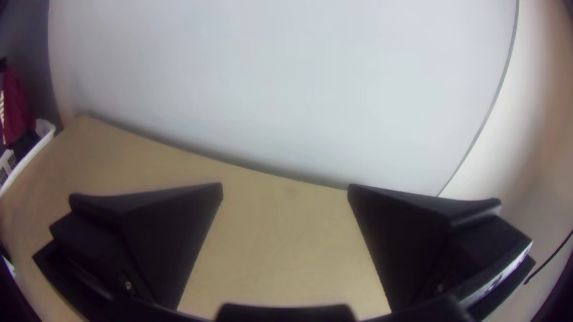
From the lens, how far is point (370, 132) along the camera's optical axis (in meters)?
0.542

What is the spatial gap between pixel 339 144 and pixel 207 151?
1.386 feet

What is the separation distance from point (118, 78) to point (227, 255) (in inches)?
27.60

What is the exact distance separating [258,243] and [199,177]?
222 millimetres

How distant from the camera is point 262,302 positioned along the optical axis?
25.8 centimetres

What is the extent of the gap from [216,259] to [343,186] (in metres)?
0.478

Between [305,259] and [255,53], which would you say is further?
[255,53]

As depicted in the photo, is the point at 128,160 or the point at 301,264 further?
the point at 128,160

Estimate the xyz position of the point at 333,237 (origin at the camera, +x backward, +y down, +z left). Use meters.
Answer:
(-0.395, 0.215, -0.101)

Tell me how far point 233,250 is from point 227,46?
460 mm

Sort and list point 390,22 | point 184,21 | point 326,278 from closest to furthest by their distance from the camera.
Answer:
point 326,278 < point 390,22 < point 184,21

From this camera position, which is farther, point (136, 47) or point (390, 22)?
point (136, 47)

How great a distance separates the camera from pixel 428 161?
1.872ft

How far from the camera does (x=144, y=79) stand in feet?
1.740

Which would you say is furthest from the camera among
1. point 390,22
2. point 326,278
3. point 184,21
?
point 184,21

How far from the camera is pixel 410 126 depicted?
0.515 m

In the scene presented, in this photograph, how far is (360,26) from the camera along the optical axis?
15.82 inches

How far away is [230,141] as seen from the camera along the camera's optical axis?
2.017 feet

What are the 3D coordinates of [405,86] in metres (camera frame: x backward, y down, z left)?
(-0.459, -0.130, -0.309)

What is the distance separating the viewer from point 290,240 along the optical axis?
0.376 metres

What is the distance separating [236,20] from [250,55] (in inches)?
3.82

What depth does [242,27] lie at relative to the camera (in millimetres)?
434

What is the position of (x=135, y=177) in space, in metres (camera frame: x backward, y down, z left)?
(-0.406, 0.102, 0.379)
